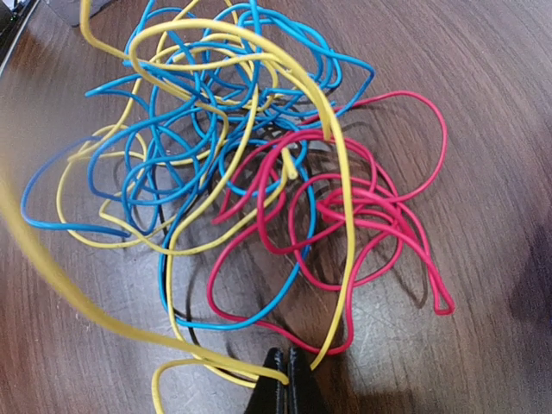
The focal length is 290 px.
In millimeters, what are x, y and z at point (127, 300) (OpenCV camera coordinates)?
(-67, 42, 112)

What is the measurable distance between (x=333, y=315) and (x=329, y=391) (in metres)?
0.030

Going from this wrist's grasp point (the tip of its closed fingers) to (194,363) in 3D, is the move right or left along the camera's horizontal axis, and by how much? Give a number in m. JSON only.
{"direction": "left", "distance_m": 0.035}

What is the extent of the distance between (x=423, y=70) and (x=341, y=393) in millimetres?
152

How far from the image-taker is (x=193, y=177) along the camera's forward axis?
0.125 m

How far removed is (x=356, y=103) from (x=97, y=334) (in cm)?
16.0

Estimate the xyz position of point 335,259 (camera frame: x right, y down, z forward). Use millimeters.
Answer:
(21, 20, 106)

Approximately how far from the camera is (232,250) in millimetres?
113

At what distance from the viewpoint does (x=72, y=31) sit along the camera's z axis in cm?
19.6

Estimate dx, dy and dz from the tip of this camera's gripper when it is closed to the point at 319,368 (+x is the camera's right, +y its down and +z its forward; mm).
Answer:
(13, 5, 3)

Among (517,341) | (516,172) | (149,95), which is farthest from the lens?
(149,95)

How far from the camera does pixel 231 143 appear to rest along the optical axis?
0.378 feet

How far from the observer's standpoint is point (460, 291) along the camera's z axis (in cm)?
9.5

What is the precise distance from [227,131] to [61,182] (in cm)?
10.8

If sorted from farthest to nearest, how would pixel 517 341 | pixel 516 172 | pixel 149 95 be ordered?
1. pixel 149 95
2. pixel 516 172
3. pixel 517 341

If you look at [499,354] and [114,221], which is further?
[114,221]

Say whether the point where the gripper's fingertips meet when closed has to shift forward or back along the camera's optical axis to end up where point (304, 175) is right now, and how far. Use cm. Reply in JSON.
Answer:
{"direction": "forward", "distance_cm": 2.2}

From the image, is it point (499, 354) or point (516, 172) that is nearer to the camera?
point (499, 354)

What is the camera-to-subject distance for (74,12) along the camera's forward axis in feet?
0.595

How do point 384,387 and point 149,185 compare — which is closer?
point 384,387

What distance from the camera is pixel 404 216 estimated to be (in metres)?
0.107

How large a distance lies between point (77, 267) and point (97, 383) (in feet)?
0.190

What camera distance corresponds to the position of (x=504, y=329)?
8.7 centimetres

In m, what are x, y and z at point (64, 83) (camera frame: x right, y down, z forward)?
(-0.166, -0.094, 0.169)

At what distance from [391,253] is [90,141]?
0.166 meters

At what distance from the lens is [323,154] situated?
119 mm

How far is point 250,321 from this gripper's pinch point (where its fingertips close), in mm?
19
